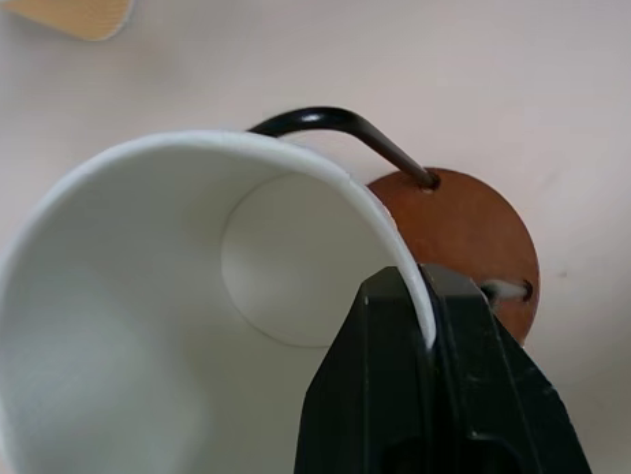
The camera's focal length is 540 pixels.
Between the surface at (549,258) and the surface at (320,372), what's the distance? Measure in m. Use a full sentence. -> Going straight from the surface at (549,258) to the surface at (320,372) covers 0.198 metres.
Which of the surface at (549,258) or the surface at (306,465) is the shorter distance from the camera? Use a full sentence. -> Of the surface at (549,258) and the surface at (306,465), the lower depth value goes to the surface at (306,465).
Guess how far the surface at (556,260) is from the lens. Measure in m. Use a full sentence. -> Looking through the camera, the surface at (556,260) is about 0.233 metres away.
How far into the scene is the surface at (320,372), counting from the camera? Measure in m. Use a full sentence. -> Looking through the camera, the surface at (320,372) is about 0.067 metres away.
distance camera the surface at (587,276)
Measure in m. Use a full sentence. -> The distance between the lens and the surface at (587,276) is 0.229 metres.
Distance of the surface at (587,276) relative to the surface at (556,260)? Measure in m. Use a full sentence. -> Going straight from the surface at (556,260) to the surface at (587,276) covers 0.015 metres.
